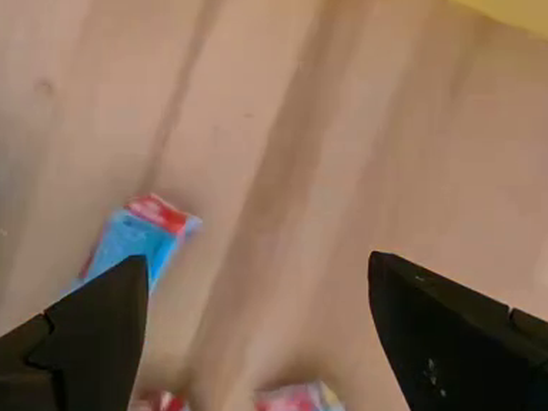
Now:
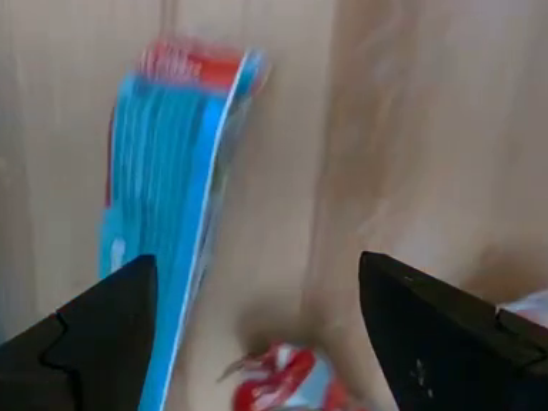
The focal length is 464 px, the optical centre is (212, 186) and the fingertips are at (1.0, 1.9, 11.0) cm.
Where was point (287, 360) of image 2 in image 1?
[167, 402]
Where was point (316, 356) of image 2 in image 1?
[184, 403]
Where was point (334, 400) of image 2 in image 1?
out of view
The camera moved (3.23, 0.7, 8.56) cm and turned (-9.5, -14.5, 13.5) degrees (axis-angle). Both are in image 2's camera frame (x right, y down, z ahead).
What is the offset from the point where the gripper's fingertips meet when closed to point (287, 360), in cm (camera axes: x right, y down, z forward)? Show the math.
In image 1: (167, 402)
Lens distortion: small
Corrected for the turn = (167, 402) rotated by (9.5, 14.5, -13.5) degrees = (325, 309)
Shift in y = 309 - 360 = -51 px
Pixels from centre = 309 - 186 = 123 px
Depth = (focal length * move down - pixels from centre * move ahead) / shift = (464 * 0.7 - 123 * 8.56) / (-51) = (324.8 - 1052.88) / (-51) = -728.08 / (-51) = 14.3 cm
Right of the camera = (x - centre x) * depth / focal length = (287 - 212) * 14.3 / 464 = 2.3 cm
Down from the camera = (y - centre y) * depth / focal length = (360 - 186) * 14.3 / 464 = 5.4 cm
From the fingertips = (right, down, depth) - fingertips = (2.3, 5.4, 14.3) - (1.0, 1.9, 11.0) = (1.3, 3.5, 3.3) cm
Between the fingers? no
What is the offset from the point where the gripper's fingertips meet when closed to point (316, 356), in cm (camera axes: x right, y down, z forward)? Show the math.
In image 1: (184, 403)
Lens distortion: small
Corrected for the turn = (184, 403) rotated by (9.5, 14.5, -13.5) degrees = (341, 307)
Shift in y = 307 - 356 = -49 px
Pixels from centre = 307 - 186 = 121 px
Depth = (focal length * move down - pixels from centre * move ahead) / shift = (464 * 0.7 - 121 * 8.56) / (-49) = (324.8 - 1035.76) / (-49) = -710.96 / (-49) = 14.5 cm
Right of the camera = (x - centre x) * depth / focal length = (316 - 212) * 14.5 / 464 = 3.2 cm
Down from the camera = (y - centre y) * depth / focal length = (356 - 186) * 14.5 / 464 = 5.3 cm
From the fingertips = (right, down, depth) - fingertips = (3.2, 5.3, 14.5) - (1.0, 1.9, 11.0) = (2.2, 3.4, 3.5) cm
Between the fingers? no
